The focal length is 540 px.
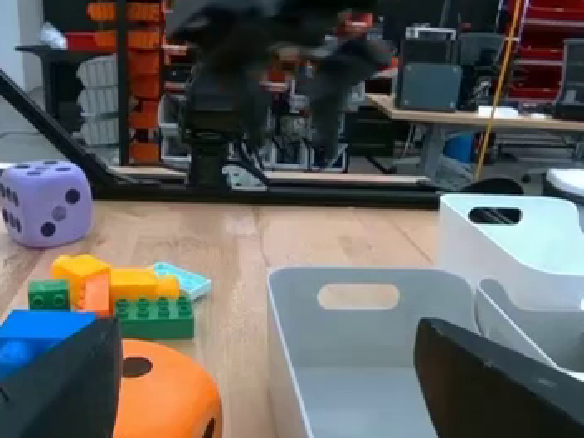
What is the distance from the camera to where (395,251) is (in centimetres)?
62.7

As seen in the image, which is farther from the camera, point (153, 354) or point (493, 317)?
point (493, 317)

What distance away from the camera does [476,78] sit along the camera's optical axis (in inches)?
107.01

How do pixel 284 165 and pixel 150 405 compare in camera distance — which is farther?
pixel 284 165

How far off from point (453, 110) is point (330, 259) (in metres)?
2.072

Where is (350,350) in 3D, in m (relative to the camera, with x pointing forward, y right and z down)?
(0.388, 0.041, 0.095)

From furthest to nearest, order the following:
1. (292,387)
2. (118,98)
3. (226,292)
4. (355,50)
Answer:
(118,98) → (226,292) → (355,50) → (292,387)

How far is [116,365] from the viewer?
0.095 m

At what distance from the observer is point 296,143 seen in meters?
2.497

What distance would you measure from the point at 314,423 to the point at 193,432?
12.8 cm

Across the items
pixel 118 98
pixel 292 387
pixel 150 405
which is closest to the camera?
pixel 150 405

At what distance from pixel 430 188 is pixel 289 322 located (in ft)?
1.678

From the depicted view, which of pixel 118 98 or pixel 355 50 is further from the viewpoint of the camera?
pixel 118 98

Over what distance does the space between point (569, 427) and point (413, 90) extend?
2523 mm

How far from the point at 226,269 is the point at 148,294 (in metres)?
0.124

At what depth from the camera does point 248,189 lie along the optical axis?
2.425 ft

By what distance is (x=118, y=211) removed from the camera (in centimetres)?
66.3

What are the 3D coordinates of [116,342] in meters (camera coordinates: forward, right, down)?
(0.096, -0.033, 0.023)

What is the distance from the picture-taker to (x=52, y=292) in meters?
0.395

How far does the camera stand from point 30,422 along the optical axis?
6.0cm

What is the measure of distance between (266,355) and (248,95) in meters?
0.191

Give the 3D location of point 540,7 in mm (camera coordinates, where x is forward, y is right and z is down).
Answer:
(4809, 2020, -1739)

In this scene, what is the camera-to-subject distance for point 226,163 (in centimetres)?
74.0
